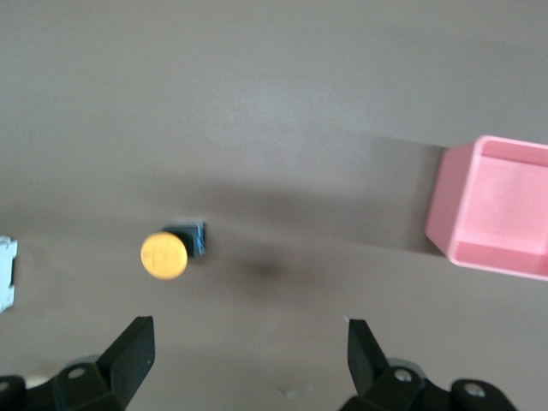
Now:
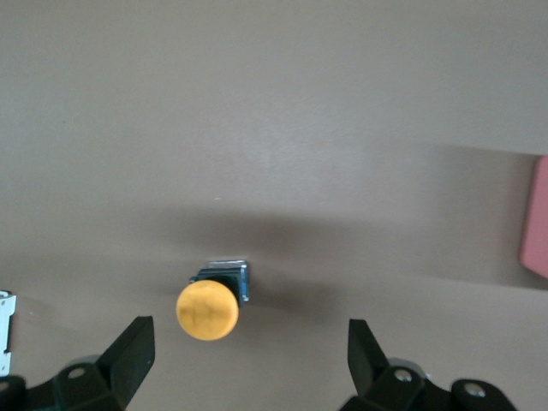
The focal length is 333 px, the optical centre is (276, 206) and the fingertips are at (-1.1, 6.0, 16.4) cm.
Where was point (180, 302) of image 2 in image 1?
[143, 248]
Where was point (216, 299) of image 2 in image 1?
[171, 247]
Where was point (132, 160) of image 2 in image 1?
[112, 135]
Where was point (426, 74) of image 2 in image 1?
[358, 74]
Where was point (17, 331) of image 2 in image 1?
[18, 271]
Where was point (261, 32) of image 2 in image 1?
[222, 30]
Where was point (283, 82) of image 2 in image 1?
[239, 76]
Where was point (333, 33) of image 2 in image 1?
[282, 35]
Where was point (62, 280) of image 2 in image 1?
[54, 230]
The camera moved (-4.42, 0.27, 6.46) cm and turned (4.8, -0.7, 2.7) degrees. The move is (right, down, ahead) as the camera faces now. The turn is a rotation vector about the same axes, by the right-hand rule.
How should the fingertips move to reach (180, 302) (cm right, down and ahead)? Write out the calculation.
Same point in image 1: (143, 248)
Lens distortion: small
Without the rotation = (143, 248) rotated by (-4.8, 0.7, -2.7) degrees = (149, 283)
Parallax in x = 149 - 180 = -31 px
Pixels from centre = 149 - 276 = -127 px
Depth = (focal length × move right - pixels from centre × move ahead) / parallax = (333 × (-4.42) - (-127) × 6.46) / (-31) = (-1471.86 - (-820.42)) / (-31) = -651.44 / (-31) = 21.0 cm
Right of the camera = (x - centre x) × depth / focal length = (180 - 276) × 21.0 / 333 = -6.1 cm
Down from the camera = (y - centre y) × depth / focal length = (302 - 206) × 21.0 / 333 = 6.1 cm
From the fingertips = (right, down, depth) - fingertips = (-6.1, 6.1, 21.0) - (-1.1, 6.0, 16.4) = (-5.0, 0.1, 4.6) cm
Between the fingers? no
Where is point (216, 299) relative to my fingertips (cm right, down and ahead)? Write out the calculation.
Same point in image 1: (171, 247)
Lens distortion: small
Without the rotation = (171, 247) rotated by (-4.8, 0.7, -2.7) degrees = (177, 280)
Parallax in x = 177 - 216 = -39 px
Pixels from centre = 177 - 276 = -99 px
Depth = (focal length × move right - pixels from centre × move ahead) / parallax = (333 × (-4.42) - (-99) × 6.46) / (-39) = (-1471.86 - (-639.54)) / (-39) = -832.32 / (-39) = 21.3 cm
Right of the camera = (x - centre x) × depth / focal length = (216 - 276) × 21.3 / 333 = -3.8 cm
Down from the camera = (y - centre y) × depth / focal length = (299 - 206) × 21.3 / 333 = 5.9 cm
From the fingertips = (right, down, depth) - fingertips = (-3.8, 5.9, 21.3) - (-1.1, 6.0, 16.4) = (-2.7, -0.1, 4.9) cm
Between the fingers? no
